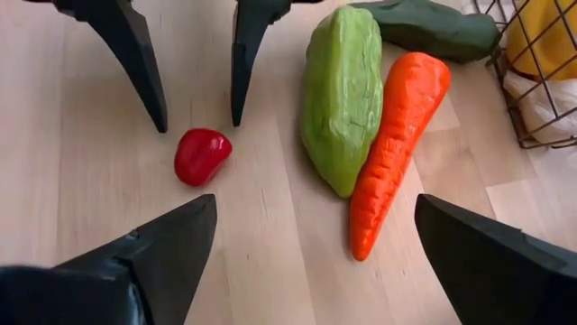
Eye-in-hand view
<question>Does the pale green gourd at (341, 95) lie closer than 40 mm to the tips of the claw?</question>
<answer>no</answer>
<question>How far ahead of your fingertips is the carrot at (398, 128), counting only the way the gripper faces?</question>
<answer>around 82 mm</answer>
<question>is it lined up with the carrot at (398, 128) within 40 mm or not</question>
<answer>no</answer>
